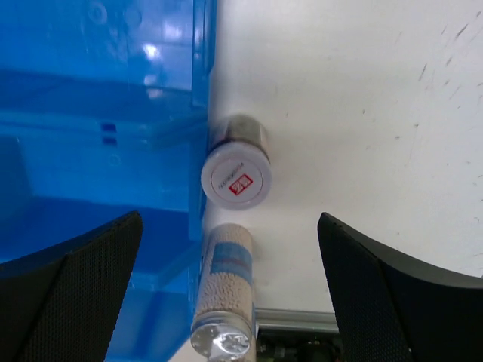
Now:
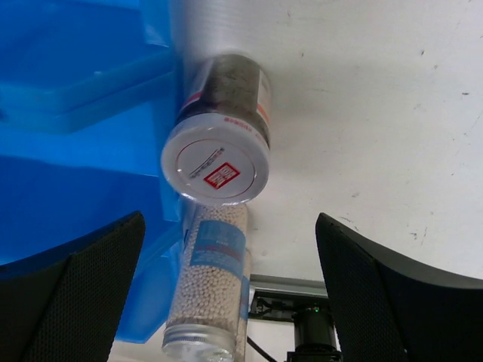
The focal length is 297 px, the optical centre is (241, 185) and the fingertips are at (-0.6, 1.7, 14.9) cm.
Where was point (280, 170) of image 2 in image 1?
[276, 201]
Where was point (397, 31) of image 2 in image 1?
[345, 99]
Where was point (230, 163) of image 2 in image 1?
[247, 174]
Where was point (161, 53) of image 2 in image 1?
[203, 110]
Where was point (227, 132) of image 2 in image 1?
[245, 152]
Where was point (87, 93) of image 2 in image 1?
[164, 129]
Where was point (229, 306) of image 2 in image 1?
[244, 302]
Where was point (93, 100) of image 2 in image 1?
[166, 134]
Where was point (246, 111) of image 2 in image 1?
[254, 143]
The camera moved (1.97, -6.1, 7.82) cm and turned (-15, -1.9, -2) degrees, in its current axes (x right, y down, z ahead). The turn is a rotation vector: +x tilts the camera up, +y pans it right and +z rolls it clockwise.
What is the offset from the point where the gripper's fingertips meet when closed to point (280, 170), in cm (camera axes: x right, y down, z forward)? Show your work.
In image 1: (276, 201)
Lens distortion: small
Corrected for the turn = (276, 201) rotated by (15, 1.9, 2) degrees = (288, 124)
Shift in y = 124 - 170 = -46 px
Pixels from centre = 124 - 185 = -61 px
Depth = (focal length × move down - pixels from centre × move ahead) / shift = (297 × (-6.1) - (-61) × 7.82) / (-46) = (-1811.7 - (-477.02)) / (-46) = -1334.68 / (-46) = 29.0 cm
Right of the camera = (x - centre x) × depth / focal length = (280 - 241) × 29.0 / 297 = 3.8 cm
Down from the camera = (y - centre y) × depth / focal length = (170 - 185) × 29.0 / 297 = -1.5 cm
Offset = (right, down, depth) - fingertips = (3.8, -1.5, 29.0) - (-0.6, 1.7, 14.9) = (4.4, -3.2, 14.1) cm
Between the fingers? no
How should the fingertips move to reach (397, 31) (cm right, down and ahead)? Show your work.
In image 1: (345, 99)
Lens distortion: small
Corrected for the turn = (345, 99) rotated by (15, 1.9, 2) degrees = (375, 8)
Shift in y = 8 - 31 = -23 px
Pixels from centre = 8 - 185 = -177 px
Depth = (focal length × move down - pixels from centre × move ahead) / shift = (297 × (-6.1) - (-177) × 7.82) / (-23) = (-1811.7 - (-1384.14)) / (-23) = -427.56 / (-23) = 18.6 cm
Right of the camera ≈ 9.9 cm
Down from the camera ≈ -9.8 cm
Offset = (right, down, depth) - fingertips = (9.9, -9.8, 18.6) - (-0.6, 1.7, 14.9) = (10.5, -11.5, 3.7) cm
Between the fingers? no
